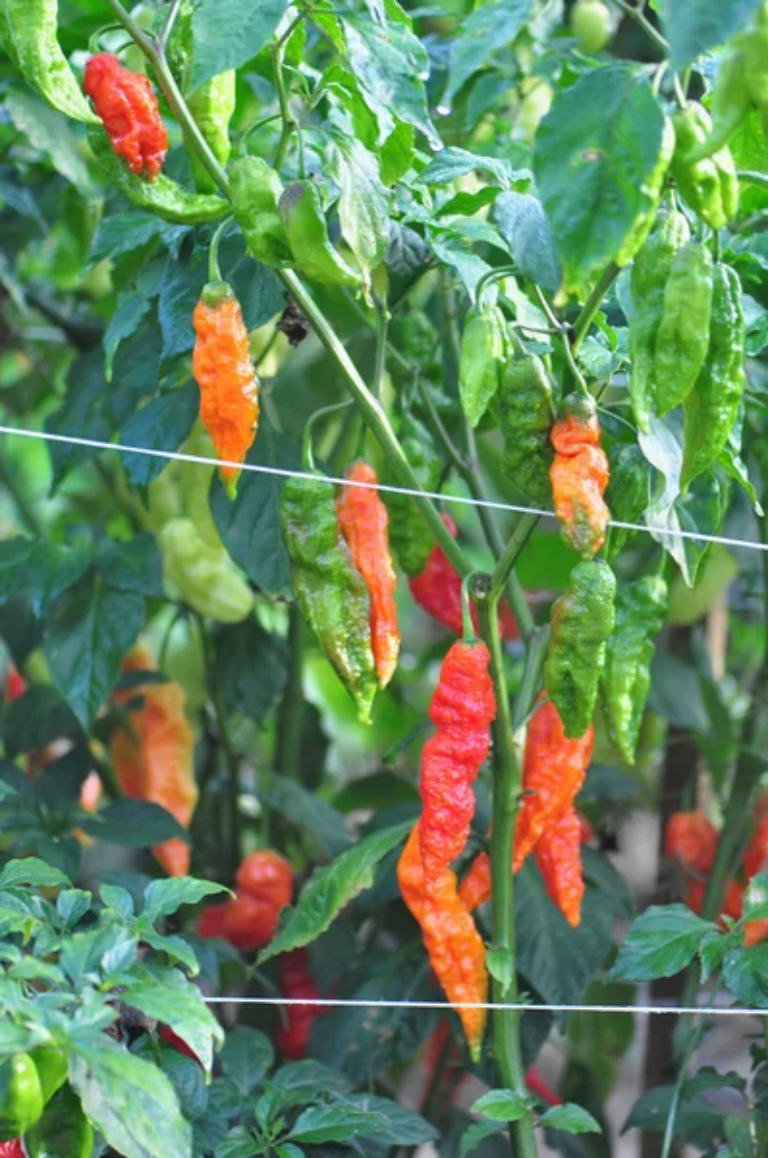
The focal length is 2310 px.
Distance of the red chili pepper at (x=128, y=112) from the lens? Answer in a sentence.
It's about 68.5 cm away.

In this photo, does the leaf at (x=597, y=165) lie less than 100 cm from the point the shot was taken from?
yes

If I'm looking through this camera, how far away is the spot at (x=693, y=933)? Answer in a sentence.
It's 72.7 cm away.

